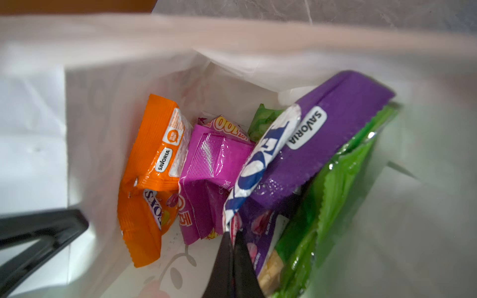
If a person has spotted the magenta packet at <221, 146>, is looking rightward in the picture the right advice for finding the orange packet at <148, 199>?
no
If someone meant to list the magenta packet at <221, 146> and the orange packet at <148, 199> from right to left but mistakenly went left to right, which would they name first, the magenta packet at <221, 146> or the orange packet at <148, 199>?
the orange packet
